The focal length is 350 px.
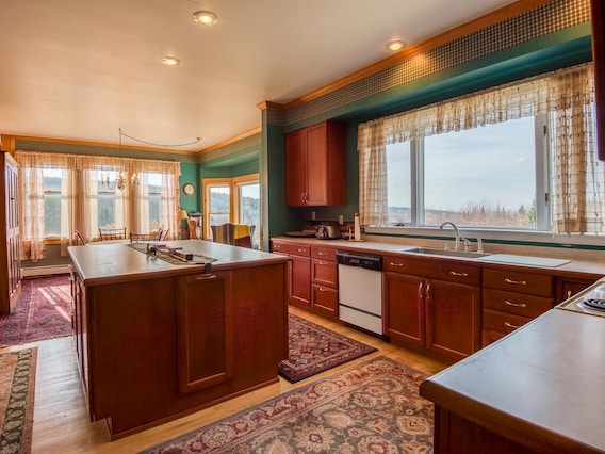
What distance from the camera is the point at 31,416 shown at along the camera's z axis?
2.08 m

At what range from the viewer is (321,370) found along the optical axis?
269 centimetres

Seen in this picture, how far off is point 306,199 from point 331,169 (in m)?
0.52

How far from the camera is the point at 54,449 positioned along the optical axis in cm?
180

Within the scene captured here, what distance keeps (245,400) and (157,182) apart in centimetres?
632

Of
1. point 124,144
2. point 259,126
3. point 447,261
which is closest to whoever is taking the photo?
point 447,261

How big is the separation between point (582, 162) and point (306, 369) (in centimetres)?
244

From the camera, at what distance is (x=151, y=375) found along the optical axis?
1.99m

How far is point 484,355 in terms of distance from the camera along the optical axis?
2.81ft

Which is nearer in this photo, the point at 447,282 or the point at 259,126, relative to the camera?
the point at 447,282

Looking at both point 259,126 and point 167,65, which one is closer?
point 167,65

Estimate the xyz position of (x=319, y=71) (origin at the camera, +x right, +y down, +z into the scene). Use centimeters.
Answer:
(17, -161, 368)

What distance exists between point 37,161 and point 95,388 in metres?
6.18

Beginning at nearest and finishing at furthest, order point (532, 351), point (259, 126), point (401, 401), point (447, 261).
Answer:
point (532, 351) → point (401, 401) → point (447, 261) → point (259, 126)

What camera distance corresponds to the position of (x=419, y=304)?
295 centimetres

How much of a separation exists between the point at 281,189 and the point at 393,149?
5.12 feet

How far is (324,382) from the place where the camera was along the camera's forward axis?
251cm

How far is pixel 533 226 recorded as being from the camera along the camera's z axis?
9.56ft

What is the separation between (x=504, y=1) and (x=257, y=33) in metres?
1.79

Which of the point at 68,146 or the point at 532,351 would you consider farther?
the point at 68,146

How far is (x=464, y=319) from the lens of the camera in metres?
2.65

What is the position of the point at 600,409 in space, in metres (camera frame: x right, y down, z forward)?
(0.51, 0.31, 0.62)

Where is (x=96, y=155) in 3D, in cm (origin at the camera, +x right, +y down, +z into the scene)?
(-415, -145, 696)
